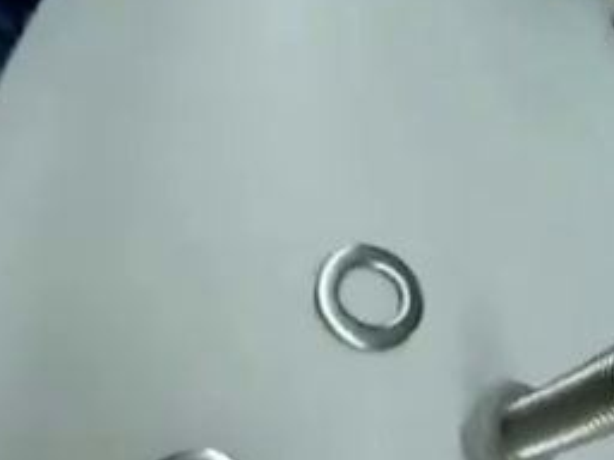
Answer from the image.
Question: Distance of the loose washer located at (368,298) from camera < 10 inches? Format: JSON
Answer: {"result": true}

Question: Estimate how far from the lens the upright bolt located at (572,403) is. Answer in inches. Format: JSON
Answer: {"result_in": 4.2}

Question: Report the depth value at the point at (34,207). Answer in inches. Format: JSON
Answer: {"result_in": 6.2}

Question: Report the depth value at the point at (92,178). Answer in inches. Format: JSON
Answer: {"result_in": 6.7}

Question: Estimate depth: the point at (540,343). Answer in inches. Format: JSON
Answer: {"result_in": 6.6}

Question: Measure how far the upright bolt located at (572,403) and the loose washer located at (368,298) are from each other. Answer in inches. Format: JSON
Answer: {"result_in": 2.9}

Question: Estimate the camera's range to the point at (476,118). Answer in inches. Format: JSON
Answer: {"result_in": 8.9}

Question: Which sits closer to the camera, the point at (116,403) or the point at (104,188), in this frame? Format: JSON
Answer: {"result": "point at (116,403)"}

